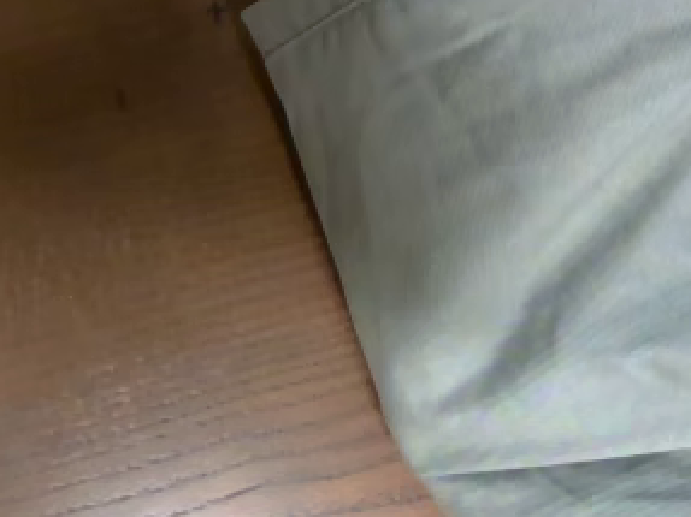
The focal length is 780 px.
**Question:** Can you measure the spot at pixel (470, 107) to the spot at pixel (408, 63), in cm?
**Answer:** 2.0 cm.

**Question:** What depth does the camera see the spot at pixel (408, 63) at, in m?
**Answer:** 0.205 m.

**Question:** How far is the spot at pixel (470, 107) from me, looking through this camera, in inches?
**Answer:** 8.1 in.

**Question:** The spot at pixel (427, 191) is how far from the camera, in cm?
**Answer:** 20.7 cm.

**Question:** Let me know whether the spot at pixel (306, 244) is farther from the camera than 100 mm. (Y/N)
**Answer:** Y.

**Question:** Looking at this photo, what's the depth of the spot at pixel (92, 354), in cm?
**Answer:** 21.6 cm.

